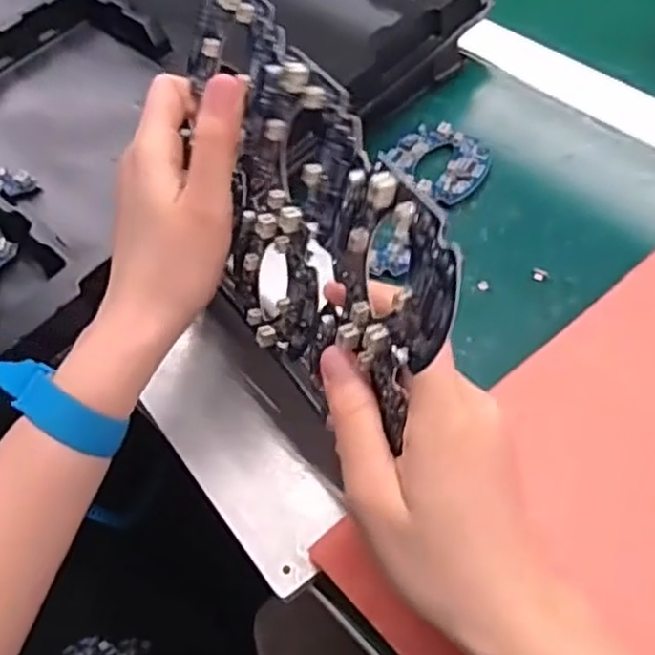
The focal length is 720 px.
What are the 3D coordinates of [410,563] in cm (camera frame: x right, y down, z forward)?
(3.0, 8.5, 25.4)

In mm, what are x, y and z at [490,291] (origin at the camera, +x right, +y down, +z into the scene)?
(94, -20, 421)

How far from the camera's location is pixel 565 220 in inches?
17.72

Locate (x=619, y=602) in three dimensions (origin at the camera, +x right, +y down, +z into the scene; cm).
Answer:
(12.5, 11.9, 30.2)

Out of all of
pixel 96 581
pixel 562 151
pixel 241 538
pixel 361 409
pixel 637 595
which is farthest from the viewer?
pixel 96 581

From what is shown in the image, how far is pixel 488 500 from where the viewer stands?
25.1 cm

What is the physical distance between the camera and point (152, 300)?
0.33 metres

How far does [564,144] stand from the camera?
48.9cm

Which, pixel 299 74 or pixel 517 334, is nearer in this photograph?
pixel 299 74

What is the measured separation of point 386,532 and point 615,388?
168 millimetres

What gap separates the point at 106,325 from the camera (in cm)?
33.7

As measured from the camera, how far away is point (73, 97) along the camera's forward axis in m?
0.59

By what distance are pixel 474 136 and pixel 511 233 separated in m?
0.09

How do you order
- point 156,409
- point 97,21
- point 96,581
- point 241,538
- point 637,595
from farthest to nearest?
1. point 96,581
2. point 97,21
3. point 156,409
4. point 241,538
5. point 637,595

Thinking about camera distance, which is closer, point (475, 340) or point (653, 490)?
point (653, 490)

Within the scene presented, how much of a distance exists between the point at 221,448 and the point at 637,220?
0.28 metres

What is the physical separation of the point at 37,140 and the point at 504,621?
50.2cm

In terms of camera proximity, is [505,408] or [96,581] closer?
[505,408]

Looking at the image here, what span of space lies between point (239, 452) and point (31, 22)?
383mm

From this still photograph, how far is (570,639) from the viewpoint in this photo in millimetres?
249

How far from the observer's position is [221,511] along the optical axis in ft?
1.16

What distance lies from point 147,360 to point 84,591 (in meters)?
0.51

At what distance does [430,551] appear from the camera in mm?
252
